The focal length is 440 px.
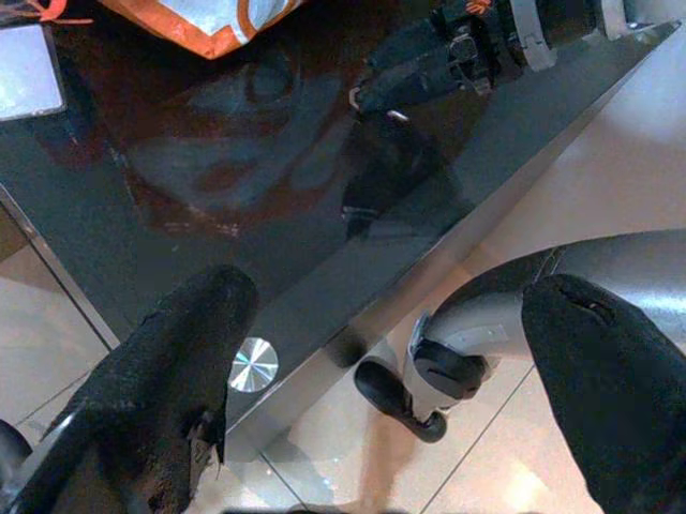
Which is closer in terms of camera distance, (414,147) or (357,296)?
(357,296)

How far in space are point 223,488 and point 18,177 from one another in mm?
570

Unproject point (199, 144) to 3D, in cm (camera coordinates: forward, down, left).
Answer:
(26.7, -7.1, 9.0)

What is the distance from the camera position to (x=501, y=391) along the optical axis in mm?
769

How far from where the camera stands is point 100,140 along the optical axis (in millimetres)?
259

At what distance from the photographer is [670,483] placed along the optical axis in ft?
0.20

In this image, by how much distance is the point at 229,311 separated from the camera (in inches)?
3.40

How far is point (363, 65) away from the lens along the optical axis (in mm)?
313

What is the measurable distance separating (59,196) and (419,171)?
0.21 m

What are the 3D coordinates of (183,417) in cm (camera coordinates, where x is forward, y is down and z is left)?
(6.8, 2.5, 2.5)

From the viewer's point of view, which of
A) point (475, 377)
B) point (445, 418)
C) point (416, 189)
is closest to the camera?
point (416, 189)

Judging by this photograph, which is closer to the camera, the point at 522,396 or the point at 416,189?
the point at 416,189

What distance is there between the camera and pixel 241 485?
2.170 feet

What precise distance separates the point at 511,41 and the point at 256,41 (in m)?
0.18

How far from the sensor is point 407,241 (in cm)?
25.9

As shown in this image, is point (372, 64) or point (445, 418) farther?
point (445, 418)

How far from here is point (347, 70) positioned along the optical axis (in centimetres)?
30.9

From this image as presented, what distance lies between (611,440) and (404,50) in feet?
0.79

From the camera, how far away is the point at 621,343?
0.07m

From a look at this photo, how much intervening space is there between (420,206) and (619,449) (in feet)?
0.69

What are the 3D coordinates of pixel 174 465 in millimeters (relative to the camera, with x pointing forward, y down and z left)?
(66, 31, 26)

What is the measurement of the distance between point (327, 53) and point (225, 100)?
84 millimetres

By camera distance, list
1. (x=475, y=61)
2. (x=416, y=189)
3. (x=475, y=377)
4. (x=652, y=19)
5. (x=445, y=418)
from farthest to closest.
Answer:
1. (x=445, y=418)
2. (x=475, y=377)
3. (x=416, y=189)
4. (x=475, y=61)
5. (x=652, y=19)
